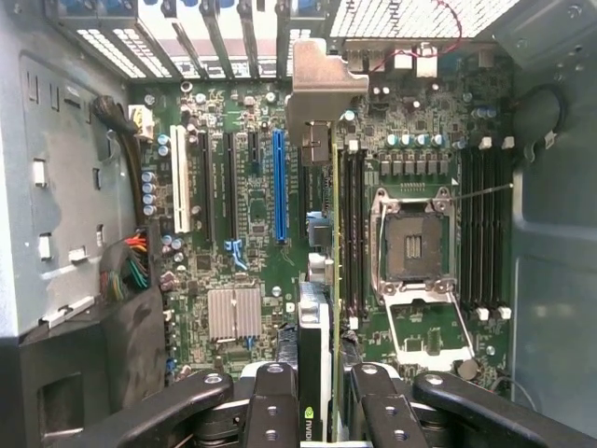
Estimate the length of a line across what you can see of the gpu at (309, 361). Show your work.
True size ≈ 1.2 cm
Opposite edges: (297, 362), (331, 361)
Apparent size = √((331 − 297)² + (362 − 361)²) = 34 px
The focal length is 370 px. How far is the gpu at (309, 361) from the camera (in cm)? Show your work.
Distance = focal length × true size ÷ apparent size = 370 × 1.2 ÷ 34 = 13.1 cm
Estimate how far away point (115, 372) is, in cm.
20.9
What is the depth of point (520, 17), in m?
0.24
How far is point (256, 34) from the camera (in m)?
0.22
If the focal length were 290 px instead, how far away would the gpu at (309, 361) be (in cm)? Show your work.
Distance = focal length × true size ÷ apparent size = 290 × 1.2 ÷ 34 = 10.2 cm
